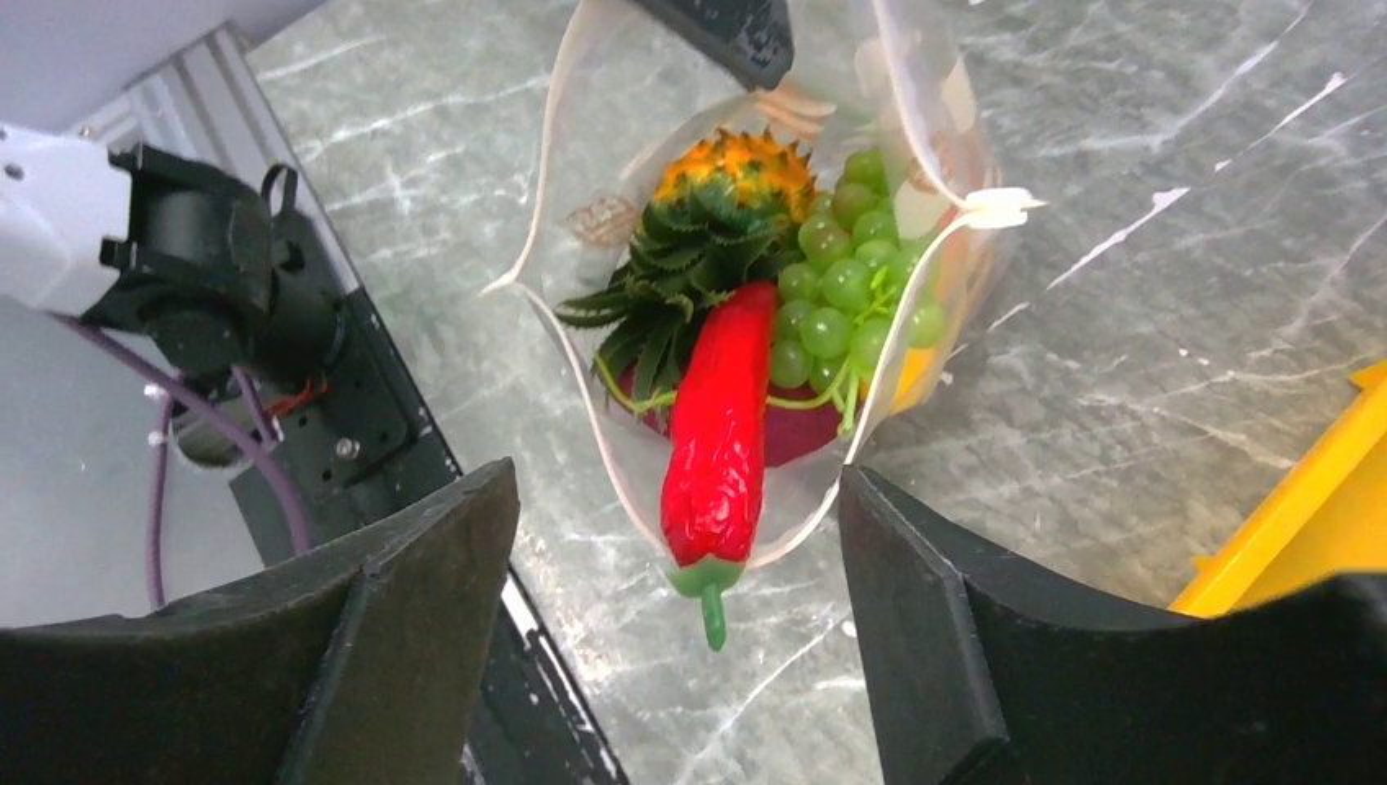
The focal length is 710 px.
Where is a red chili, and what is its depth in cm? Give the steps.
Location: (710, 494)
Opposite edges: (672, 461), (763, 467)
Size in pixels = sqrt((763 - 672)^2 + (467 - 461)^2) = 91 px
Real size: about 2.6 cm
Distance from the camera = focal length * real size / size in pixels = 710 * 2.6 / 91 = 20.3 cm
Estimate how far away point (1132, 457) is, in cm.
35.9
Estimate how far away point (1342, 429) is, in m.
0.299
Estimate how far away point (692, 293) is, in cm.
26.2
